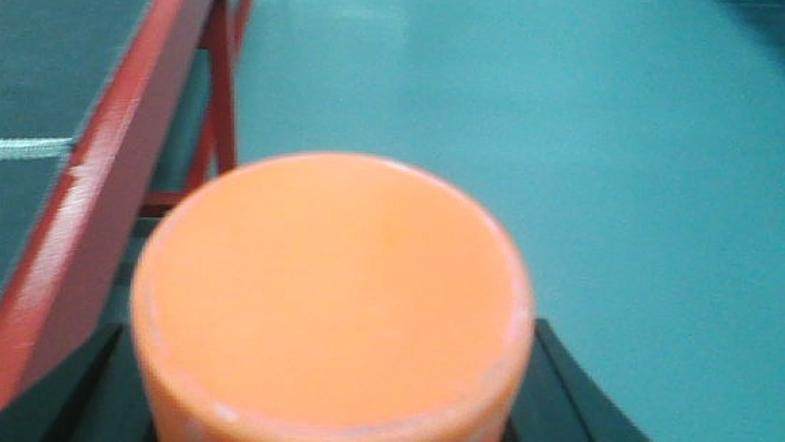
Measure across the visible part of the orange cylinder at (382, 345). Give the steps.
Physical size ≈ 4.6 cm
Edges: (135, 345), (531, 345)
Apparent size = 531 − 135 = 396 px
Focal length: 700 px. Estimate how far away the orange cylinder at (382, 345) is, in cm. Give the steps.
Depth = focal length × physical size ÷ apparent size = 700 × 4.6 ÷ 396 = 8.1 cm
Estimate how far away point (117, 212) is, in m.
0.614
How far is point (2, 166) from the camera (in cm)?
58.3
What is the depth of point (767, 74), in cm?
218.1
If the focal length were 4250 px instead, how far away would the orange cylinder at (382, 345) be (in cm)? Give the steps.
Depth = focal length × physical size ÷ apparent size = 4250 × 4.6 ÷ 396 = 49.4 cm
